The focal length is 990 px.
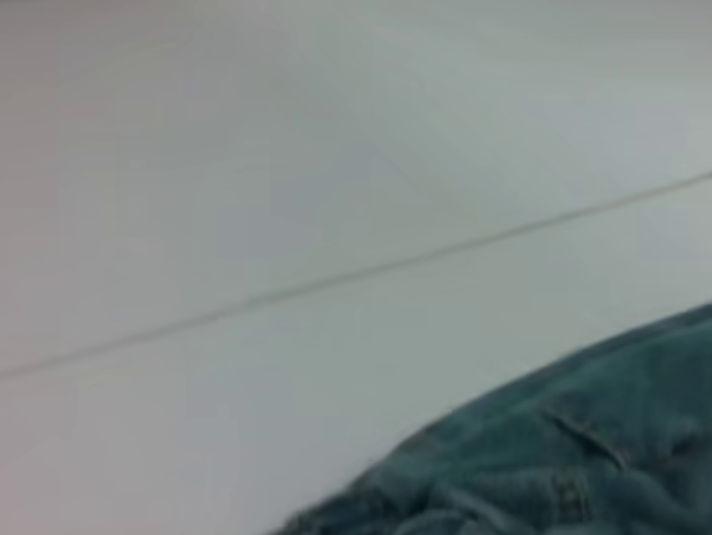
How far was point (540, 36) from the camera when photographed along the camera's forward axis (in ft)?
2.62

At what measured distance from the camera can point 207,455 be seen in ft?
1.12

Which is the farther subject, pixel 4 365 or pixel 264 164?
pixel 264 164

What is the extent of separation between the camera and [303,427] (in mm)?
355

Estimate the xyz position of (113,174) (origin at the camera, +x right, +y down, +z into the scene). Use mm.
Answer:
(-132, -51, 547)

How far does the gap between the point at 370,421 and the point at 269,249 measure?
5.43 inches

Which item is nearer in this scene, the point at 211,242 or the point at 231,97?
the point at 211,242

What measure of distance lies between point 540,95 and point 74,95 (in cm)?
30.8

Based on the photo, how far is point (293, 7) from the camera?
0.86 m

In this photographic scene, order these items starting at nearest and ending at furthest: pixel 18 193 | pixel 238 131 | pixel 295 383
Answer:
pixel 295 383 < pixel 18 193 < pixel 238 131

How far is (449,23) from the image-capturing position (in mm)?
829

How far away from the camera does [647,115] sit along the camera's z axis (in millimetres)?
643

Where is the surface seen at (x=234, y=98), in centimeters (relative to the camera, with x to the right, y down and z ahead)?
(-7.9, -11.1, 65.8)

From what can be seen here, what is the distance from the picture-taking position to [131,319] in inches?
16.39

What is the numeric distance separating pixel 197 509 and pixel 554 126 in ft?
1.27

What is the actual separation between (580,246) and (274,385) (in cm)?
18.2

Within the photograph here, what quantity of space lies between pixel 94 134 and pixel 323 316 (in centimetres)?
24.8

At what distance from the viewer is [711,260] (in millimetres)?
470

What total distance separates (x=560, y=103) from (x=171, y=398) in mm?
386

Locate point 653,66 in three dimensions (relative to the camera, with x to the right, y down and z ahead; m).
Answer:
(0.218, -0.147, 0.735)

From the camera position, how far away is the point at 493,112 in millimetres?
643

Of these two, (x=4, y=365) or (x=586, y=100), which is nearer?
(x=4, y=365)

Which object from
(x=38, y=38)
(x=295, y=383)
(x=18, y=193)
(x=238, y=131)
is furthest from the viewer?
(x=38, y=38)
